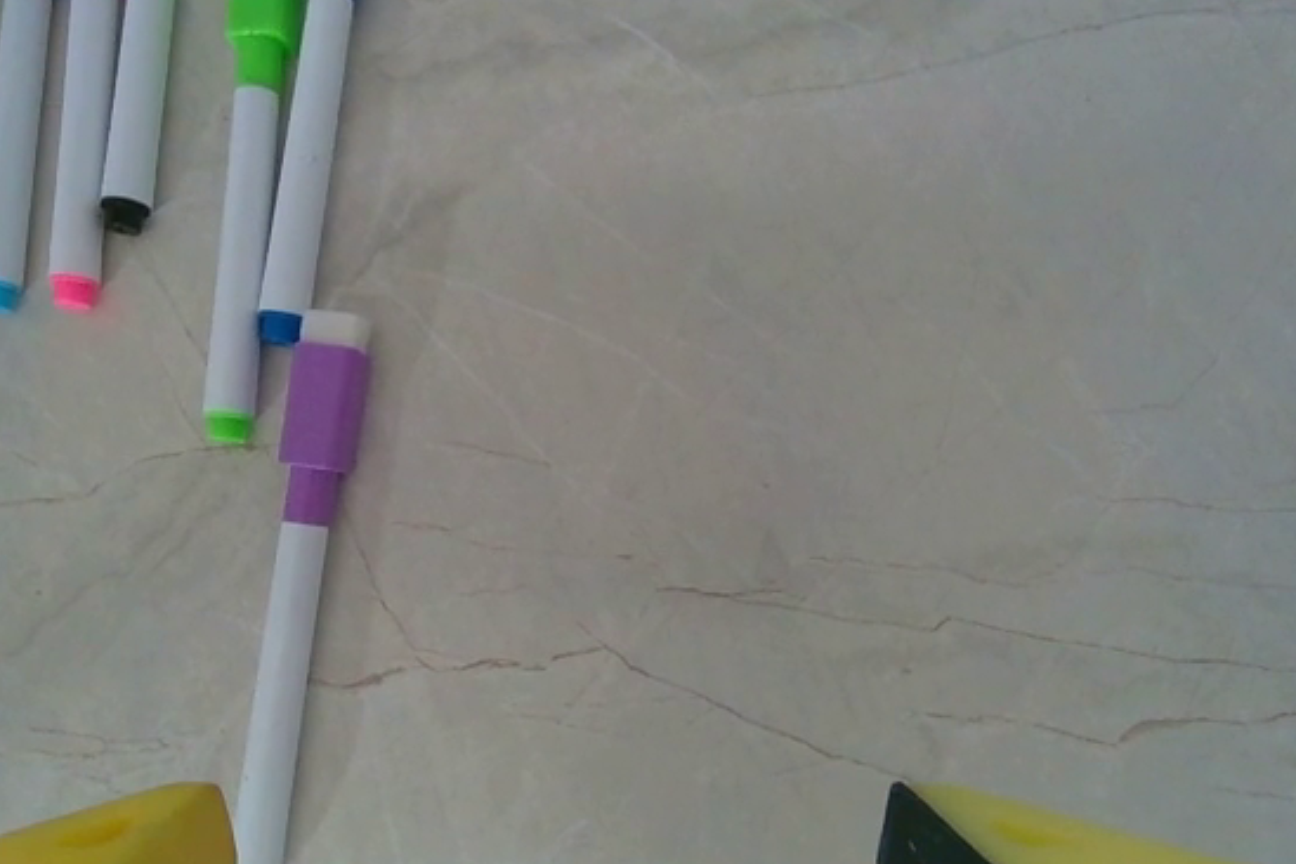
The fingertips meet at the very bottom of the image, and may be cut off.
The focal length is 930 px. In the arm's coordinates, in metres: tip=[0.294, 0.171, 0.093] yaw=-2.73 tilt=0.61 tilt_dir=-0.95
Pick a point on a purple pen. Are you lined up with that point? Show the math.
Purple pen: at (291, 645)
Spot straight below the gripper: (622, 730)
Error right in the picture ≈ -0.063 m
Error up in the picture ≈ 0.016 m
Picture right, in the arm's axes = (cos(yaw), sin(yaw)) = (cos(-2.73), sin(-2.73)) = (-0.916, -0.400)
Picture up, in the arm's axes = (-sin(yaw), cos(yaw)) = (0.400, -0.916)
Move = error right × picture right + error up × picture up = -0.063 × (-0.916, -0.400) + 0.016 × (0.400, -0.916) = (0.064, 0.011) m
Goal = tip + move = (0.294, 0.171) + (0.064, 0.011) = (0.358, 0.182) m
Distance to move = √(0.064² + 0.011²) = 0.065 m
Lined up (within 0.02 m)? 0.065 ≥ 0.02, so no
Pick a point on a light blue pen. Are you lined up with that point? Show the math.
Light blue pen: at (12, 102)
Spot straight below the gripper: (622, 730)
Error right in the picture ≈ -0.126 m
Error up in the picture ≈ 0.133 m
Picture right, in the arm's axes = (cos(yaw), sin(yaw)) = (cos(-2.73), sin(-2.73)) = (-0.916, -0.400)
Picture up, in the arm's axes = (-sin(yaw), cos(yaw)) = (0.400, -0.916)
Move = error right × picture right + error up × picture up = -0.126 × (-0.916, -0.400) + 0.133 × (0.400, -0.916) = (0.169, -0.071) m
Goal = tip + move = (0.294, 0.171) + (0.169, -0.071) = (0.463, 0.100) m
Distance to move = √(0.169² + (-0.071)²) = 0.183 m
Lined up (within 0.02 m)? 0.183 ≥ 0.02, so no
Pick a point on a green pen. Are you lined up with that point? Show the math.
Green pen: at (239, 220)
Spot straight below the gripper: (622, 730)
Error right in the picture ≈ -0.074 m
Error up in the picture ≈ 0.101 m
Picture right, in the arm's axes = (cos(yaw), sin(yaw)) = (cos(-2.73), sin(-2.73)) = (-0.916, -0.400)
Picture up, in the arm's axes = (-sin(yaw), cos(yaw)) = (0.400, -0.916)
Move = error right × picture right + error up × picture up = -0.074 × (-0.916, -0.400) + 0.101 × (0.400, -0.916) = (0.108, -0.063) m
Goal = tip + move = (0.294, 0.171) + (0.108, -0.063) = (0.402, 0.108) m
Distance to move = √(0.108² + (-0.063)²) = 0.125 m
Lined up (within 0.02 m)? 0.125 ≥ 0.02, so no
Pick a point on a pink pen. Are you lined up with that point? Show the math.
Pink pen: at (88, 102)
Spot straight below the gripper: (622, 730)
Error right in the picture ≈ -0.108 m
Error up in the picture ≈ 0.130 m
Picture right, in the arm's axes = (cos(yaw), sin(yaw)) = (cos(-2.73), sin(-2.73)) = (-0.916, -0.400)
Picture up, in the arm's axes = (-sin(yaw), cos(yaw)) = (0.400, -0.916)
Move = error right × picture right + error up × picture up = -0.108 × (-0.916, -0.400) + 0.130 × (0.400, -0.916) = (0.151, -0.076) m
Goal = tip + move = (0.294, 0.171) + (0.151, -0.076) = (0.445, 0.095) m
Distance to move = √(0.151² + (-0.076)²) = 0.169 m
Lined up (within 0.02 m)? 0.169 ≥ 0.02, so no
